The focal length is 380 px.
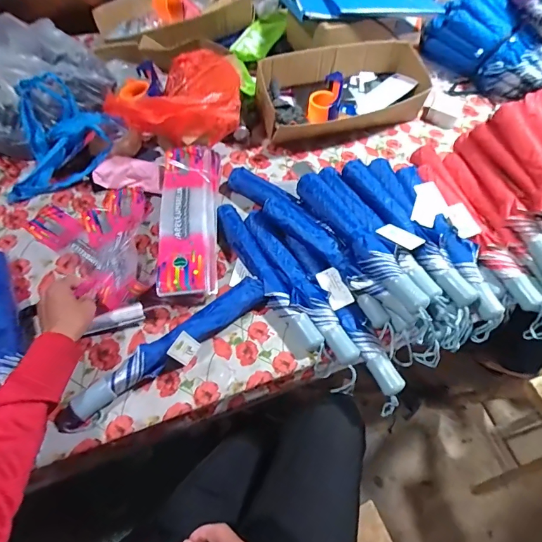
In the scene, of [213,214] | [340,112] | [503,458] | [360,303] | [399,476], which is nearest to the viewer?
[360,303]

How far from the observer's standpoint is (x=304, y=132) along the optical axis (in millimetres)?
864

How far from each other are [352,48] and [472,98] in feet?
1.256

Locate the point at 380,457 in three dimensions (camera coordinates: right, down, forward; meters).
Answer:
(0.365, 0.621, 1.260)

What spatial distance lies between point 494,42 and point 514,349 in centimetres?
94.2

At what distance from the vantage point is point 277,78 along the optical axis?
36.17 inches

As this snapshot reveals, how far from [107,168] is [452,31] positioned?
99.4cm

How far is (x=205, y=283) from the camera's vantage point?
0.629 metres

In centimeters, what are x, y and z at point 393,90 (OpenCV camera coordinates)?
(32.9, -48.2, 100.0)

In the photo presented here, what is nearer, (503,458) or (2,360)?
(2,360)

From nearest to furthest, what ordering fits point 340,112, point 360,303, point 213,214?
point 360,303, point 213,214, point 340,112

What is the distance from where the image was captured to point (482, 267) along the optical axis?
2.278 ft

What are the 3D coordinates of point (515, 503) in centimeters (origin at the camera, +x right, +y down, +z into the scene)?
(74.0, 70.3, 114.6)

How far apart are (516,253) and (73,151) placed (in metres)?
0.914

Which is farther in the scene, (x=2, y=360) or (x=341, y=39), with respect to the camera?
(x=341, y=39)

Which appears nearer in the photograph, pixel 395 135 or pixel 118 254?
pixel 118 254

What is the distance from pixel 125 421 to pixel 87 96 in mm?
658

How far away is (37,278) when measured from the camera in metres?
0.683

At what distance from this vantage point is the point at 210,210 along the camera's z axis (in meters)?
0.722

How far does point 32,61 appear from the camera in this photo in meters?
0.724

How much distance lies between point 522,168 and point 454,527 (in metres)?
1.041

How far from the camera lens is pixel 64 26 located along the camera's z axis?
4.363 ft

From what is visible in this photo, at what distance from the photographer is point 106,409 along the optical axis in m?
0.564
